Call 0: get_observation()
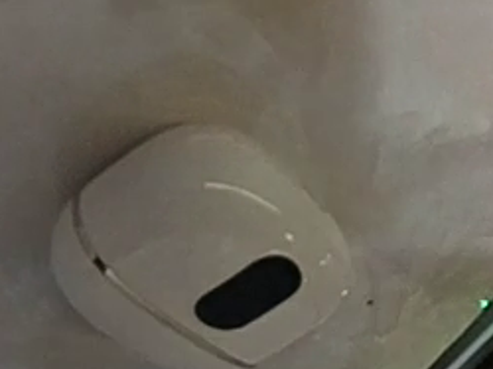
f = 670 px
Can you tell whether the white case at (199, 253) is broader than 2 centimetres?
Yes.
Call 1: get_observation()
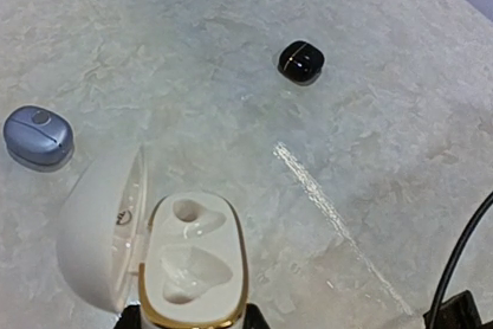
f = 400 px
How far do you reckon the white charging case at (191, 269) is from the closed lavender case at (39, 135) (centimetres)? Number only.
27.0
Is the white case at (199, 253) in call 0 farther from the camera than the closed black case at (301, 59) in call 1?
No.
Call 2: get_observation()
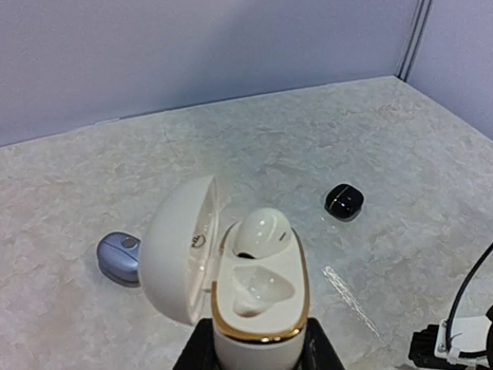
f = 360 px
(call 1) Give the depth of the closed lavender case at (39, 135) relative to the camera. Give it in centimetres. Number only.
31.7
